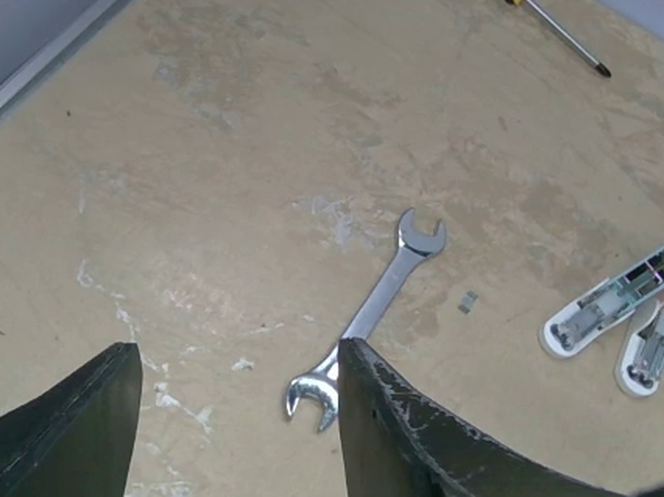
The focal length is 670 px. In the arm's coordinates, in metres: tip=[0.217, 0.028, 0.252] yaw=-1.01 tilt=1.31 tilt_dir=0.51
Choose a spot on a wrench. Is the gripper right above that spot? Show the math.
Wrench: pixel (312, 385)
Spot straight below the gripper: (175, 486)
Offset right in the image ~ 0.076 m
Offset up in the image ~ 0.057 m
Image right, in the arm's axes = (cos(yaw), sin(yaw)) = (cos(-1.01), sin(-1.01)) = (0.532, -0.847)
Image up, in the arm's axes = (-sin(yaw), cos(yaw)) = (0.847, 0.532)
Move = offset right * image right + offset up * image up = 0.076 * (0.532, -0.847) + 0.057 * (0.847, 0.532) = (0.089, -0.034) m
New position = tip + move = (0.217, 0.028) + (0.089, -0.034) = (0.306, -0.006) m
Distance to move = sqrt(0.089**2 + (-0.034)**2) = 0.095 m
Lined up (within 0.02 m)? 0.095 >= 0.02, so no
